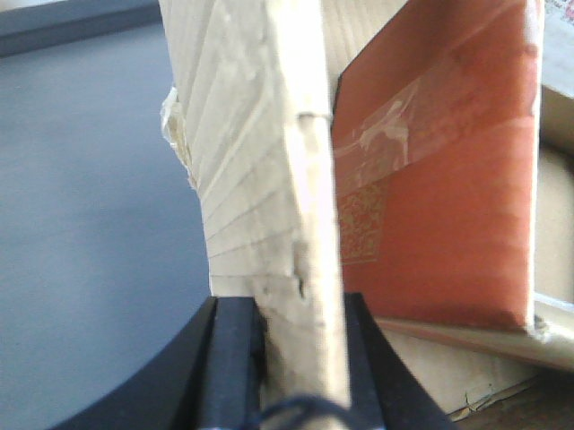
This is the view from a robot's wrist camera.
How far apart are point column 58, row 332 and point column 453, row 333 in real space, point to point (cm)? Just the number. 49.0
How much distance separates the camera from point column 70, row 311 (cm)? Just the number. 53.2
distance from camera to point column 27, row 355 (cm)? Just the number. 49.6
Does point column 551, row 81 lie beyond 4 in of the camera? yes
